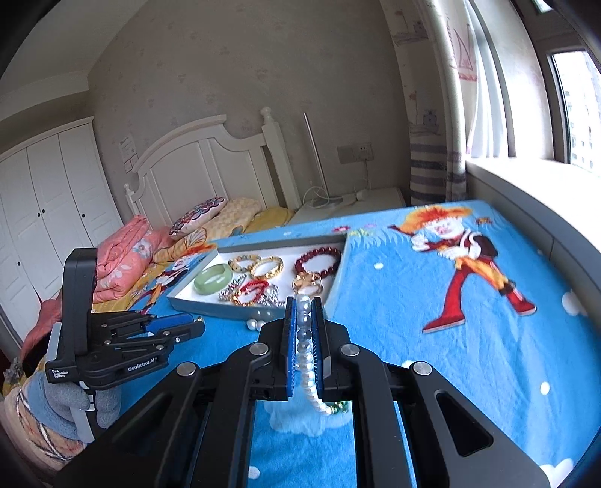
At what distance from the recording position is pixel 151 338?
0.163 m

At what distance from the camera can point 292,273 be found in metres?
0.371

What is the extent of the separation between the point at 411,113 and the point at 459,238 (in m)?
0.620

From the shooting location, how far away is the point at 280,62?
0.907m

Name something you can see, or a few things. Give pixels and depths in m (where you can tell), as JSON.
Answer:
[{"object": "patterned pillow", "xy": [198, 218], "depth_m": 1.073}, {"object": "pearl necklace", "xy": [307, 360]}]

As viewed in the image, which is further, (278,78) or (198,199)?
(198,199)

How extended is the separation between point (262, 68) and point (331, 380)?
4.405ft

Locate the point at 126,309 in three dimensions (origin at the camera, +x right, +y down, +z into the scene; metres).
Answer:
(-0.768, 0.267, 0.770)

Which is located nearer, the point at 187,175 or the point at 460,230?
the point at 460,230

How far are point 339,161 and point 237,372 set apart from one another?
1177mm

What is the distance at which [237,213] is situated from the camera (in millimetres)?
1165

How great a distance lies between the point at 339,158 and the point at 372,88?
0.410 meters

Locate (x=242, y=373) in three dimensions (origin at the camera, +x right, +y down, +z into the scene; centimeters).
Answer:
(-1.9, 4.0, 6.4)

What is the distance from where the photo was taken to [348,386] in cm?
6.3

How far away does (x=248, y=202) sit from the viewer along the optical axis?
1.262 meters

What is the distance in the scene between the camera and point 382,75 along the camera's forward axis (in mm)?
829

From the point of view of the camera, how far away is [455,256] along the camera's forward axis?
28.4 cm

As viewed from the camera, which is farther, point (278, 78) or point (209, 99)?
point (209, 99)
